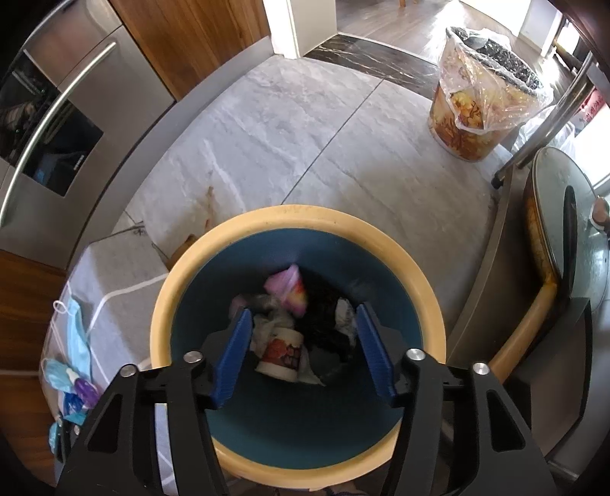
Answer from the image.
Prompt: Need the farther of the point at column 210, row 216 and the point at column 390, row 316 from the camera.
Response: The point at column 210, row 216.

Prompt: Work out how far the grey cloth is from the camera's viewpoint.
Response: 255 mm.

